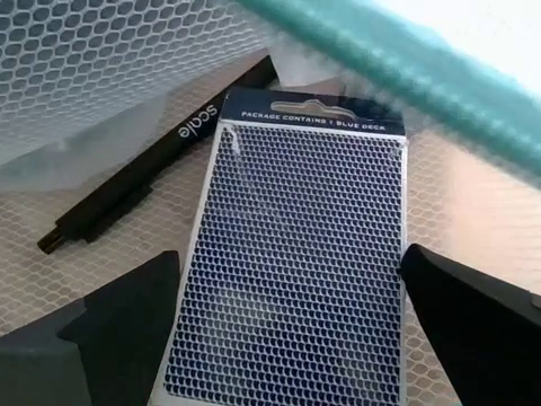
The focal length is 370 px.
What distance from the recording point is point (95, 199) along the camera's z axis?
12.9 cm

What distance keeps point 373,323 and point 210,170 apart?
70mm

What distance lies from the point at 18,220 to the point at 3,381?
0.109 m

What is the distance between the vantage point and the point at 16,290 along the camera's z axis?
0.396 feet

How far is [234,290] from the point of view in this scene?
0.360 ft

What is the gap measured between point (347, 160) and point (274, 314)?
0.185 ft

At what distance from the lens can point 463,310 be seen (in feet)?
0.268

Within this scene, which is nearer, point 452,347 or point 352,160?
point 452,347

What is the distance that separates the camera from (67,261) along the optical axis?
12.4cm

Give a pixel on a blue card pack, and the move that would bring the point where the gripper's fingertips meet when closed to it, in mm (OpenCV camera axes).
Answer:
(289, 248), offset (-2, -5, 5)

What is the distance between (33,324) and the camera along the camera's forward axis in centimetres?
6.3

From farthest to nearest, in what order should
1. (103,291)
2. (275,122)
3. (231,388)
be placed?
(275,122) → (231,388) → (103,291)

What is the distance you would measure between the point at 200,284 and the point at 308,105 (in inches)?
2.88

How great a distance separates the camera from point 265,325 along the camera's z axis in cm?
10.6

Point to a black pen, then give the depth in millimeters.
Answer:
(144, 169), 133 millimeters

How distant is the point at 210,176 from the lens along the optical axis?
123 millimetres

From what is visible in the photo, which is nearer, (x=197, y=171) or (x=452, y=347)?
(x=452, y=347)

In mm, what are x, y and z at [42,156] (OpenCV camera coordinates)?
(-90, -18, 141)

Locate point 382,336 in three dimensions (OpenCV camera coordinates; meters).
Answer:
(0.032, 0.038, 0.105)
